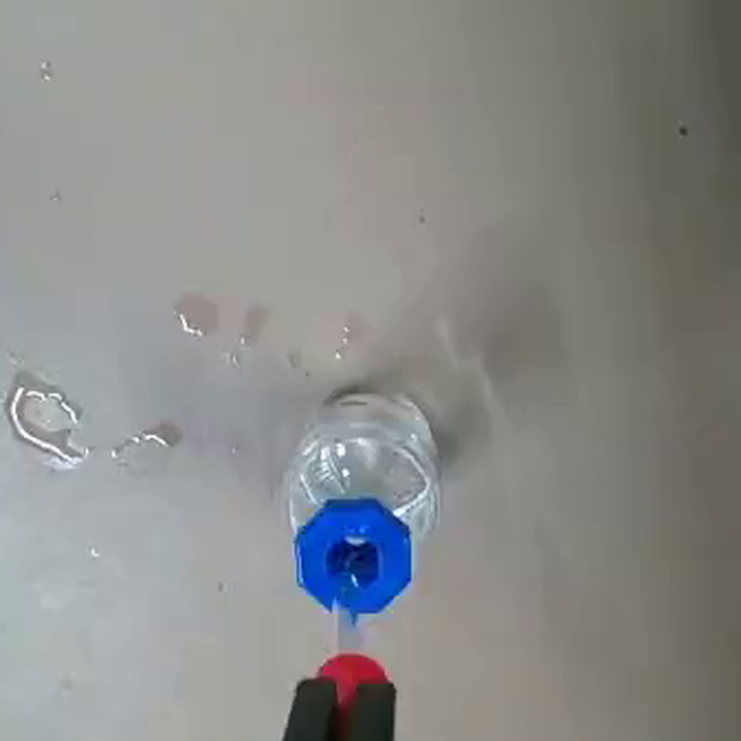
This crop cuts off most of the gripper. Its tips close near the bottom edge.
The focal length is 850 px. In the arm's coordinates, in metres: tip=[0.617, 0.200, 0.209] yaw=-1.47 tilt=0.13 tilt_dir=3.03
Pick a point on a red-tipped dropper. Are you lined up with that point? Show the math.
Red-tipped dropper: pixel (355, 671)
Spot straight below the gripper: (377, 526)
Error right in the image ~ 0.002 m
Error up in the image ~ 0.012 m (measured parallel to the ground, though from here the point appears below the landing spot)
Image right, in the arm's axes = (cos(yaw), sin(yaw)) = (cos(-1.47), sin(-1.47)) = (0.101, -0.995)
Image up, in the arm's axes = (-sin(yaw), cos(yaw)) = (0.995, 0.101)
Move = error right * image right + error up * image up = 0.002 * (0.101, -0.995) + 0.012 * (0.995, 0.101) = (0.012, -0.001) m
New position = tip + move = (0.617, 0.200) + (0.012, -0.001) = (0.629, 0.199) m
Length of the move = sqrt(0.012**2 + (-0.001)**2) = 0.012 m
Lined up (within 0.02 m)? 0.012 < 0.02, so yes
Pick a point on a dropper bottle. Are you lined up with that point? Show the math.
Dropper bottle: pixel (368, 469)
Spot straight below the gripper: (377, 526)
Error right in the image ~ -0.004 m
Error up in the image ~ 0.006 m
Image right, in the arm's axes = (cos(yaw), sin(yaw)) = (cos(-1.47), sin(-1.47)) = (0.101, -0.995)
Image up, in the arm's axes = (-sin(yaw), cos(yaw)) = (0.995, 0.101)
Move = error right * image right + error up * image up = -0.004 * (0.101, -0.995) + 0.006 * (0.995, 0.101) = (0.006, 0.005) m
New position = tip + move = (0.617, 0.200) + (0.006, 0.005) = (0.623, 0.205) m
Length of the move = sqrt(0.006**2 + 0.005**2) = 0.008 m
Lined up (within 0.02 m)? 0.008 < 0.02, so yes
